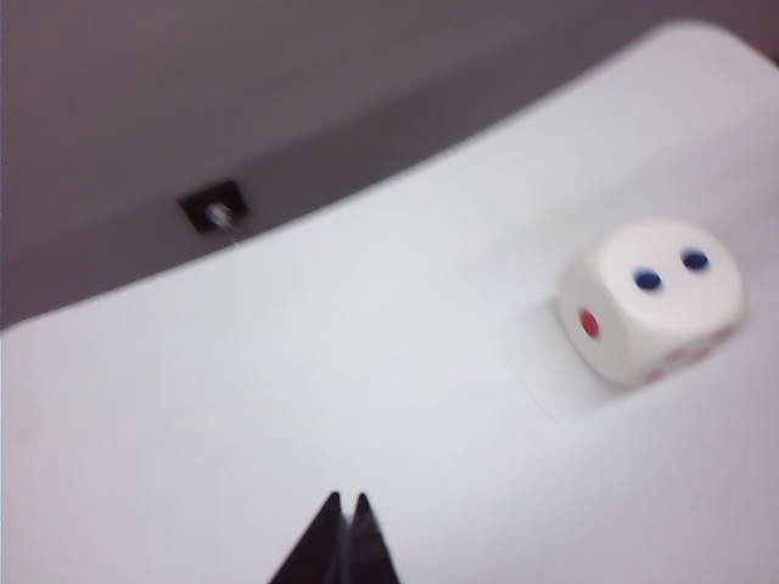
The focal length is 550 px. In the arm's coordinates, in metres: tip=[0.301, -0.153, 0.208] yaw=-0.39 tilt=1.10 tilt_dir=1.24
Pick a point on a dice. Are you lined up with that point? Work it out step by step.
Dice: at (653, 304)
Going straight down, the gripper lands: below the image
Offset right in the image ≈ 0.130 m
Offset up in the image ≈ 0.145 m
Image right, in the arm's axes = (cos(yaw), sin(yaw)) = (cos(-0.39), sin(-0.39)) = (0.925, -0.380)
Image up, in the arm's axes = (-sin(yaw), cos(yaw)) = (0.380, 0.925)
Move = offset right × image right + offset up × image up = 0.130 × (0.925, -0.380) + 0.145 × (0.380, 0.925) = (0.175, 0.085) m
New position = tip + move = (0.301, -0.153) + (0.175, 0.085) = (0.476, -0.068) m
Distance to move = √(0.175² + 0.085²) = 0.195 m
Lined up (within 0.02 m)? 0.195 ≥ 0.02, so no
